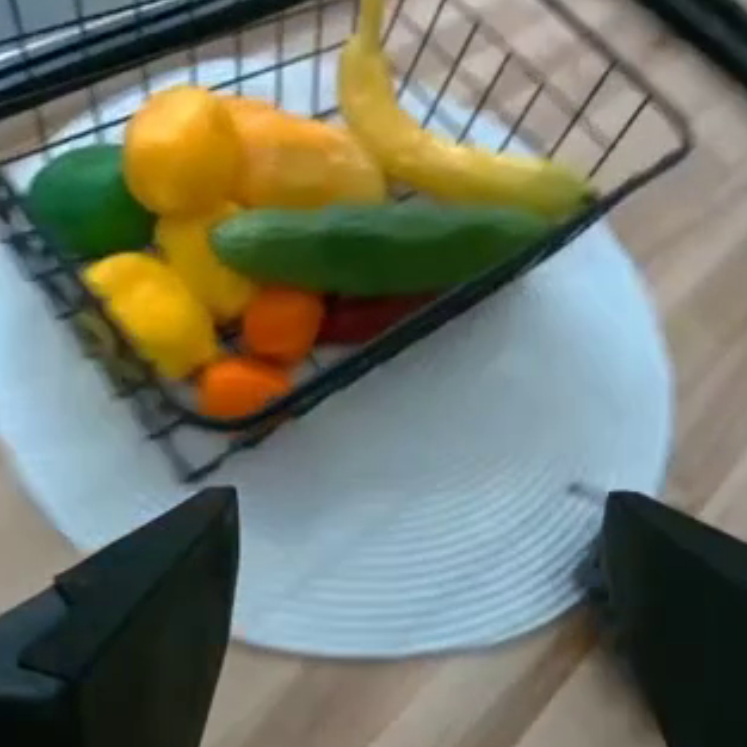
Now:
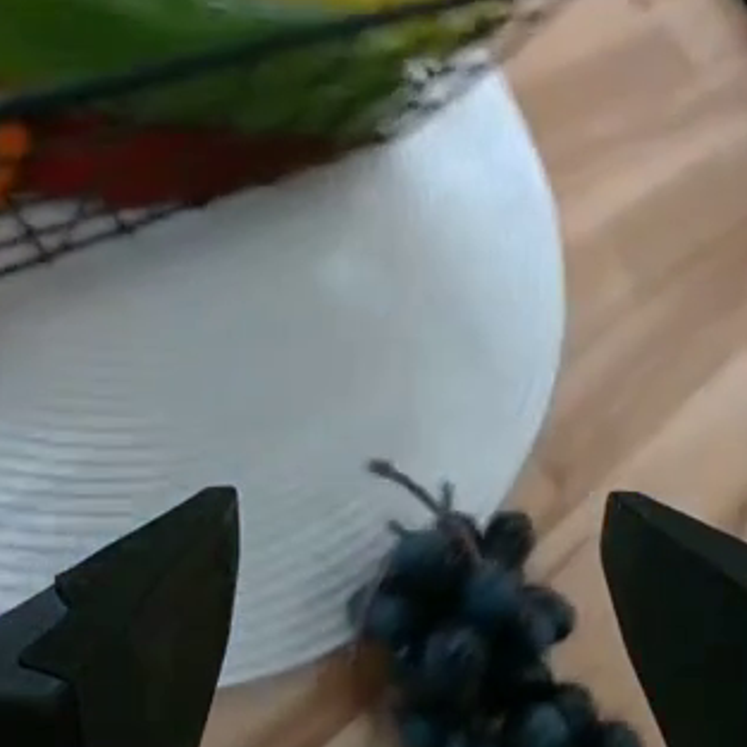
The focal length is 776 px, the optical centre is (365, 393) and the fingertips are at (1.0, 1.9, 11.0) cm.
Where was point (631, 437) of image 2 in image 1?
[734, 450]
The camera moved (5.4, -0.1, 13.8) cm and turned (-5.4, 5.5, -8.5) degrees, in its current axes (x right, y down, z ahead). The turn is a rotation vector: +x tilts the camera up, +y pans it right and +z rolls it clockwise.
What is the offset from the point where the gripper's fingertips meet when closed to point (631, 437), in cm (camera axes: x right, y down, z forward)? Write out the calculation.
Match in image 1: (734, 450)
Lens distortion: small, but the shift is too small to rely on once the turn is undone
Depth by eye: about 31.9 cm
Right of the camera = (x - centre x) * depth / focal length = (631 - 365) * 31.9 / 776 = 10.9 cm
Down from the camera = (y - centre y) * depth / focal length = (437 - 393) * 31.9 / 776 = 1.8 cm
From the fingertips = (right, down, depth) - fingertips = (10.9, 1.8, 31.9) - (1.0, 1.9, 11.0) = (9.9, -0.1, 20.9) cm
Between the fingers? no
